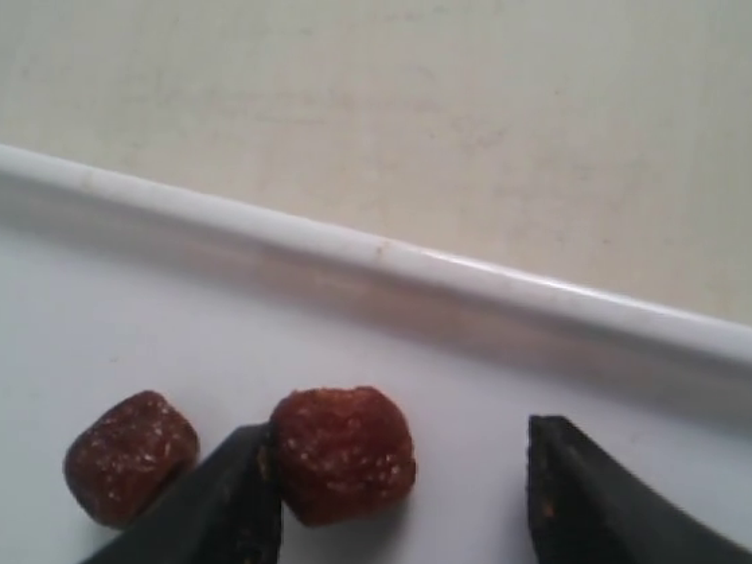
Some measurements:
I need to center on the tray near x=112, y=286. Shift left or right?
It's left for the tray near x=112, y=286.
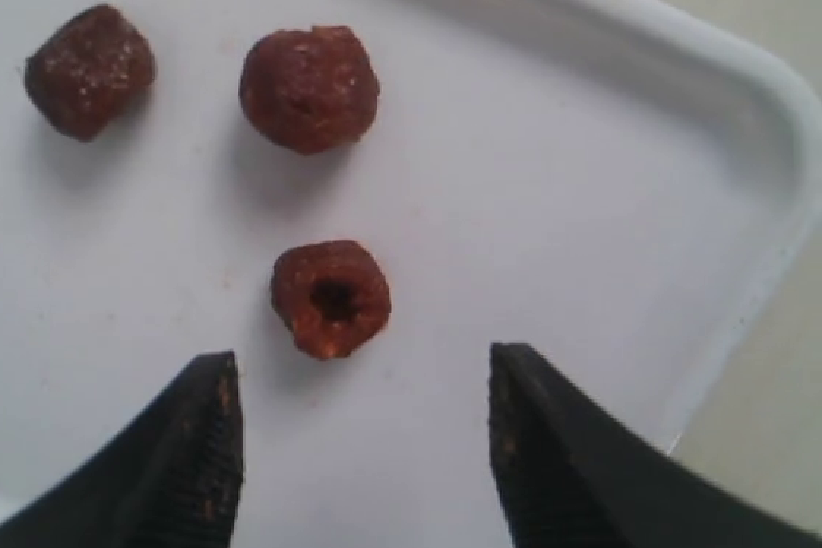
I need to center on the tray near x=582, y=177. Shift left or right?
It's right for the tray near x=582, y=177.
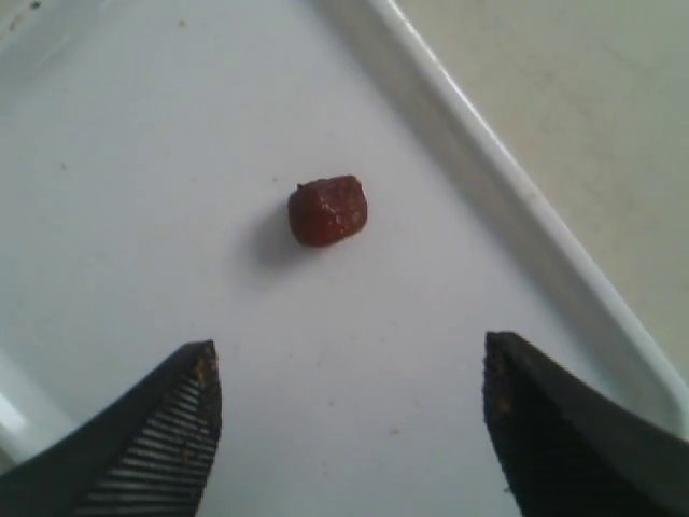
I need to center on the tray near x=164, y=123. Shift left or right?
It's left for the tray near x=164, y=123.
